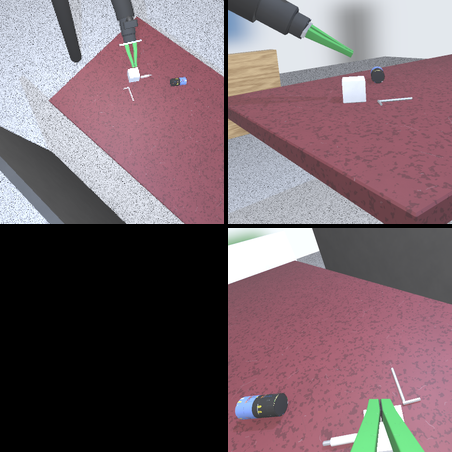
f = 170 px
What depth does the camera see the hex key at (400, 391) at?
approx. 233 mm
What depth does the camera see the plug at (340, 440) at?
approx. 208 mm
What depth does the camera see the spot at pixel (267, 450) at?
approx. 240 mm
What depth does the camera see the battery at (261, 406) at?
approx. 260 mm
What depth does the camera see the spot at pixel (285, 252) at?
approx. 1096 mm
